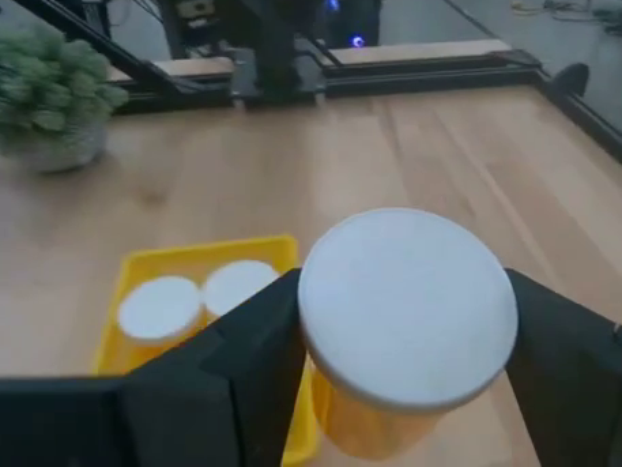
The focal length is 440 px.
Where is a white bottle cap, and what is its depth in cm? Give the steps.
Location: (240, 278)
Opposite edges: (204, 303), (264, 262)
Size in the image = √((264 − 204)² + (303 − 262)²) = 73 px
Physical size ≈ 4.1 cm
Depth = focal length × physical size / size in the image = 440 × 4.1 / 73 = 24.7 cm
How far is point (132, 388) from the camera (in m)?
0.037
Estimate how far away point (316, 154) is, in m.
0.490
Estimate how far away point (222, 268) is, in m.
0.267
